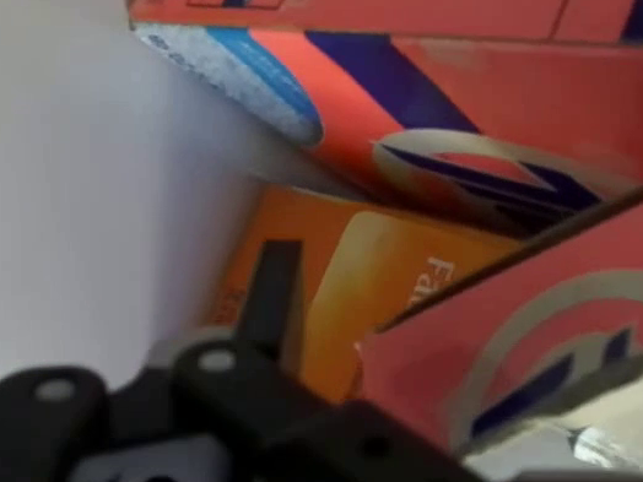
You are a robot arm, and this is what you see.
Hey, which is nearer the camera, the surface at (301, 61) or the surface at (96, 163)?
The surface at (301, 61) is the nearer one.

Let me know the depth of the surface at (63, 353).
Somewhere near 0.28 m.

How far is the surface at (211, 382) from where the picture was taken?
Around 0.11 m.

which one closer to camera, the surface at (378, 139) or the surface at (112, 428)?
That would be the surface at (112, 428).

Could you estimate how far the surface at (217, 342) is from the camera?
Roughly 0.12 m.

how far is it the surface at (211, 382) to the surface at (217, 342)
Around 0.01 m.

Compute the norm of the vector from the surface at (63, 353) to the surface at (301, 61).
Best guess: 0.12 m.

